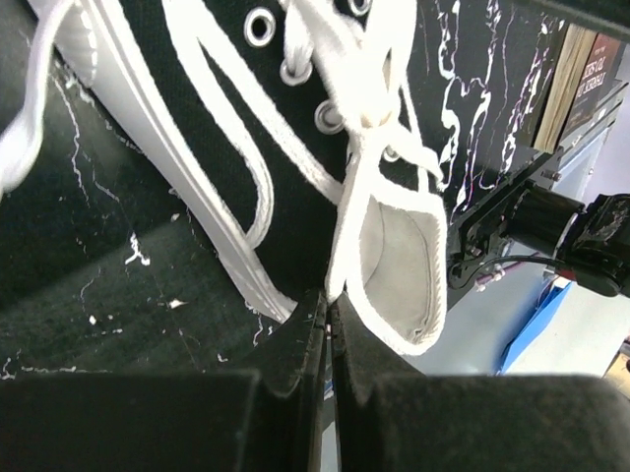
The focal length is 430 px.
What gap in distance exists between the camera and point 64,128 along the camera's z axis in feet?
0.437

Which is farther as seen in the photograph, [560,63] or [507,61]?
[560,63]

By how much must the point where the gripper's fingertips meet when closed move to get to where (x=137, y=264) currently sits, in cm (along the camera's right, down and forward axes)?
(-7.5, -0.8, 2.2)

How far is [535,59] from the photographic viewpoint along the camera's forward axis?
1.113 ft

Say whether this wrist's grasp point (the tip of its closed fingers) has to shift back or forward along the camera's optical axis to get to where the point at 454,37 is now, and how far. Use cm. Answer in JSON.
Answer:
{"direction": "forward", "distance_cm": 10.2}

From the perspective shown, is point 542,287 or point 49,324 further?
point 542,287

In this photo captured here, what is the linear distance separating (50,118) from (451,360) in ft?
1.776

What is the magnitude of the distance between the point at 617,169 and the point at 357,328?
691 mm

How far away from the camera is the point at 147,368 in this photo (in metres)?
0.198

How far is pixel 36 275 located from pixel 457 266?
1.155 feet

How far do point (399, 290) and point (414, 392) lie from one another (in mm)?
163

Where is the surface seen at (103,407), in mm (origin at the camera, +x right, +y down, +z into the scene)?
(-16, 13, 32)

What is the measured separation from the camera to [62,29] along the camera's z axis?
0.115m

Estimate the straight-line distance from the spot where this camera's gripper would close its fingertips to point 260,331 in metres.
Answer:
0.109

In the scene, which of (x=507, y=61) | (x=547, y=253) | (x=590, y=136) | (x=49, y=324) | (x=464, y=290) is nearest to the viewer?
(x=49, y=324)

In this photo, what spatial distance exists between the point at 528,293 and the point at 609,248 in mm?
386

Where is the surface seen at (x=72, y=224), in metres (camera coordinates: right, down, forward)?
(-0.082, -0.004, 0.147)

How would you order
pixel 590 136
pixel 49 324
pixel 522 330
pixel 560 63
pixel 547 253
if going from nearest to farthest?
pixel 49 324 < pixel 560 63 < pixel 547 253 < pixel 590 136 < pixel 522 330

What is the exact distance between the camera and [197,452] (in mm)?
30

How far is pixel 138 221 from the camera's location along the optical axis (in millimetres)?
164

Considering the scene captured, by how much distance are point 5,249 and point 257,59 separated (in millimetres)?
103

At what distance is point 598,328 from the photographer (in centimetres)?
262.0

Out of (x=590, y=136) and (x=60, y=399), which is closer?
(x=60, y=399)

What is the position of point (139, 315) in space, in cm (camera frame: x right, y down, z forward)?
(-7.4, 3.4, 18.3)

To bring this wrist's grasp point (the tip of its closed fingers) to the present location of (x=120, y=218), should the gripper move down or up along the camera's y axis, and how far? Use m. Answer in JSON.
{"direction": "up", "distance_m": 0.025}

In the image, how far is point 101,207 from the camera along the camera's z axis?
0.152 m

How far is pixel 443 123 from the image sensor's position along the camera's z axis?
28.4cm
